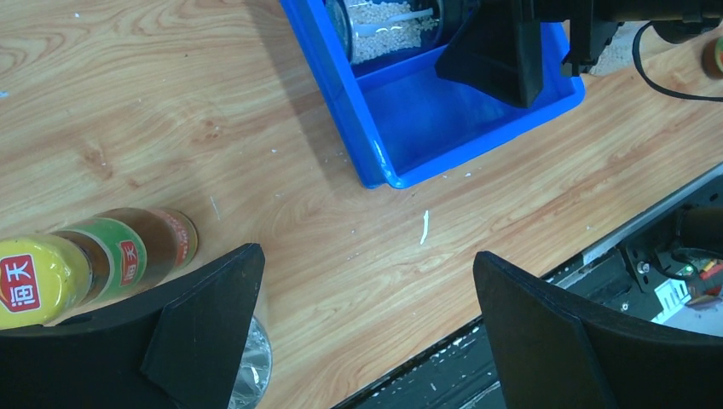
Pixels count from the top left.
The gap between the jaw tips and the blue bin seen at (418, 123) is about 241 millimeters.
